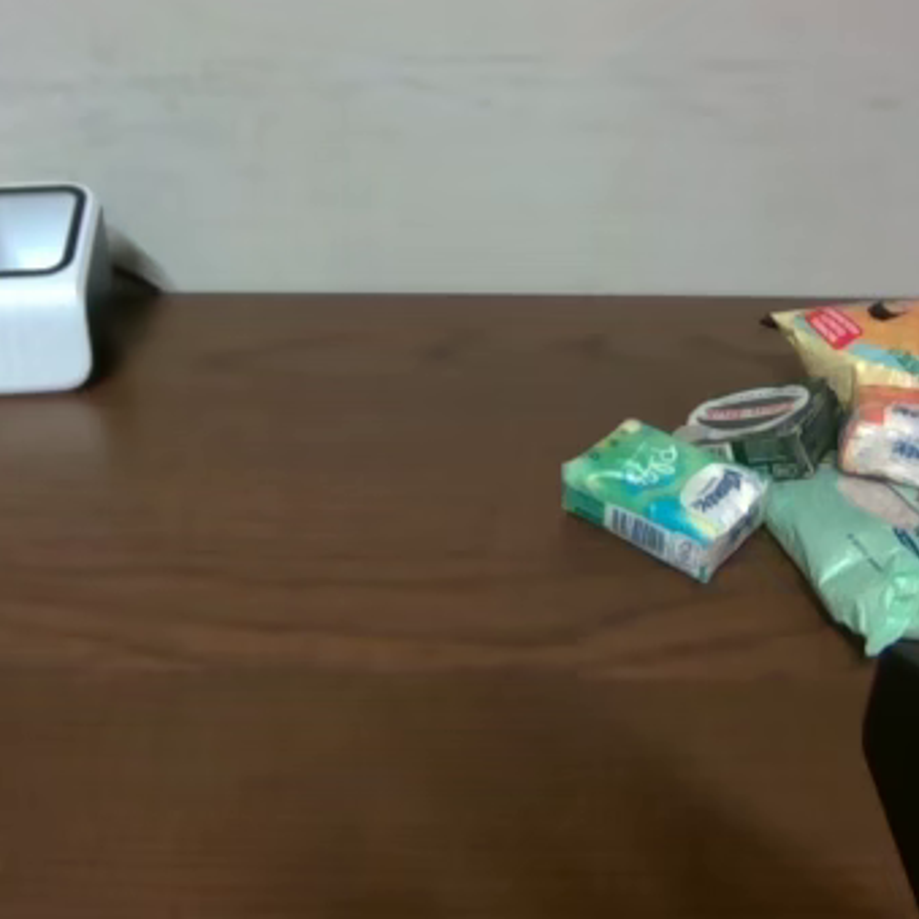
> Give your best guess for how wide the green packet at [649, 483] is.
5.1 centimeters
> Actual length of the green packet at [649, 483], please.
7.6 centimeters
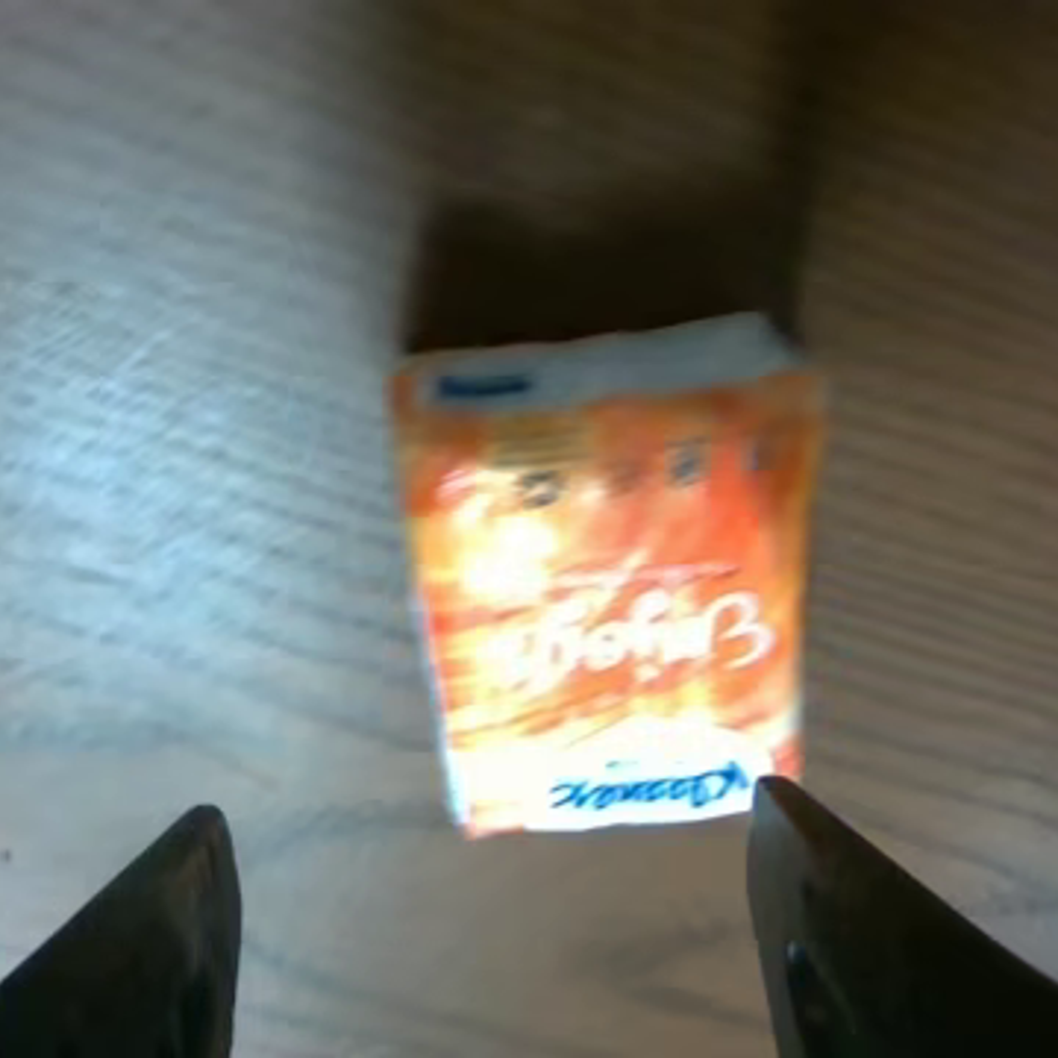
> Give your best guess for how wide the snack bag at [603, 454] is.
5.5 centimeters
